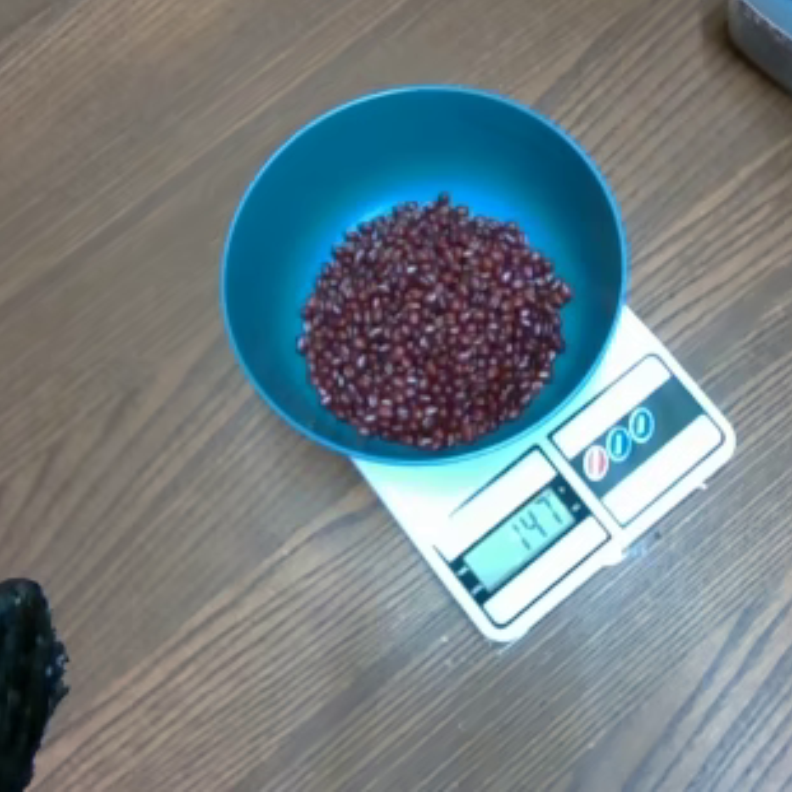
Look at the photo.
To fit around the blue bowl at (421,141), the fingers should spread 16.7 centimeters.
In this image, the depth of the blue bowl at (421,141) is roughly 39.0 centimeters.
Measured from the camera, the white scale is 38.7 centimeters away.
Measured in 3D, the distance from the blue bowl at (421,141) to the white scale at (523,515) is 18.2 centimeters.
